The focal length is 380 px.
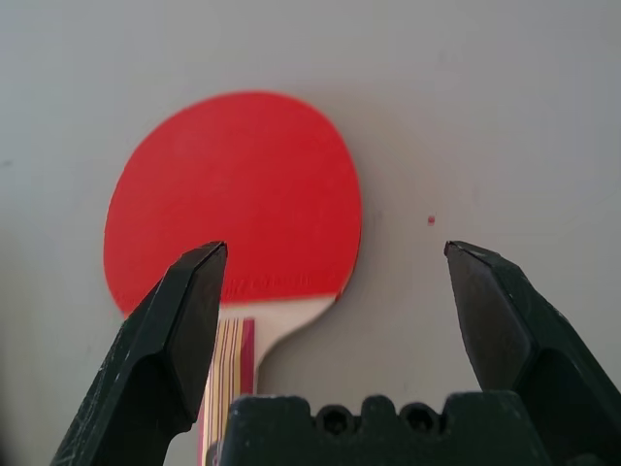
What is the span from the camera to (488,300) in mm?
94

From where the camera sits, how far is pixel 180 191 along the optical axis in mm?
241

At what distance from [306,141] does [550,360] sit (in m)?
0.191

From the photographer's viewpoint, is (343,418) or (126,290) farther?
(126,290)

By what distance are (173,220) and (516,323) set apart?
19.9cm

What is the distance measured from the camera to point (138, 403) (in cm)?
7.0

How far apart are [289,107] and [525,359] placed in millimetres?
213

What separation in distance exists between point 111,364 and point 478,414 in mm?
65

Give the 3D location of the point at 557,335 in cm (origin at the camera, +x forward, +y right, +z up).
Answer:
(7.6, 5.0, -2.0)

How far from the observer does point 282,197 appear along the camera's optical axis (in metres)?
0.227

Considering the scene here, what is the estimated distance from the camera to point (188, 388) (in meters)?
0.085

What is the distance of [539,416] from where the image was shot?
7.8cm

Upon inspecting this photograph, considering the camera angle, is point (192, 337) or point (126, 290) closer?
point (192, 337)

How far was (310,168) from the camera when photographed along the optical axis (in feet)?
0.760

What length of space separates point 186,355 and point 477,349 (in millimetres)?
72

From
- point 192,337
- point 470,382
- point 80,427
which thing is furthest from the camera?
point 470,382

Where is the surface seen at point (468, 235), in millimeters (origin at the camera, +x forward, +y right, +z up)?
(211, 90, -1)

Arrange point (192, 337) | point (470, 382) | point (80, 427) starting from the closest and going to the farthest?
point (80, 427), point (192, 337), point (470, 382)

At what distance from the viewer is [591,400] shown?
66mm

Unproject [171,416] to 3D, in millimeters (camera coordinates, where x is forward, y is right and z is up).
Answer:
(83, -29, -40)

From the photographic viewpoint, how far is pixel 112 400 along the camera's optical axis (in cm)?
6.4

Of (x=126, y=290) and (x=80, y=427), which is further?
(x=126, y=290)

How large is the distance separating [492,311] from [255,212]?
157mm
